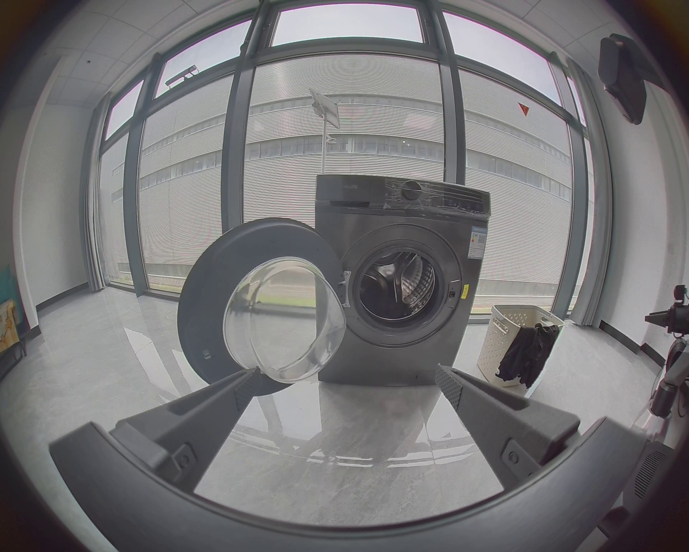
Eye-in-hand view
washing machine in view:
yes
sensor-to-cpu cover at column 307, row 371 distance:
not visible
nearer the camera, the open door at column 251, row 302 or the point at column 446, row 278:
the open door at column 251, row 302
